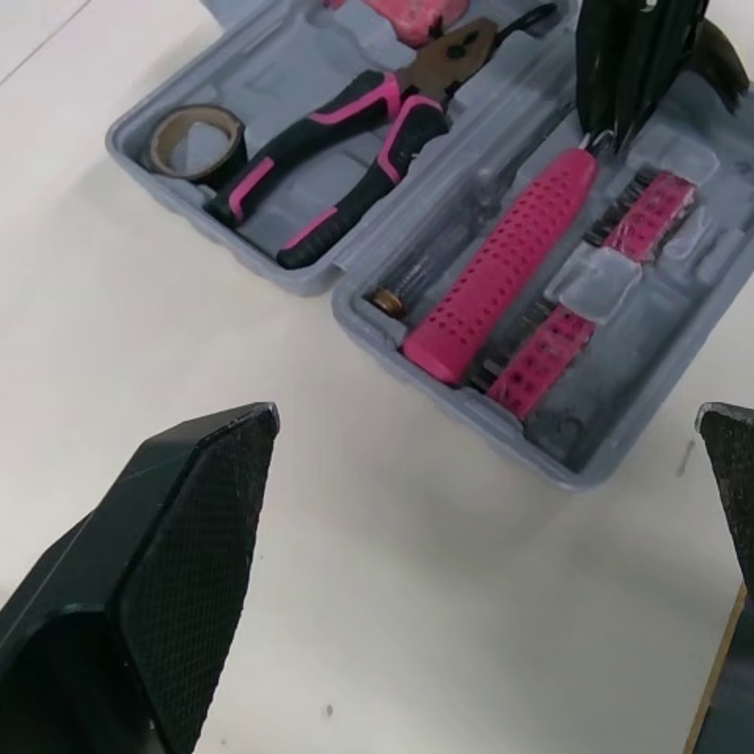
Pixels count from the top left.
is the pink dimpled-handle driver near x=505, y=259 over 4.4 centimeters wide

no

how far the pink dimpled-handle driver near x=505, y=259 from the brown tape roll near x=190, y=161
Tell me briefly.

Somewhere around 14.4 centimeters.

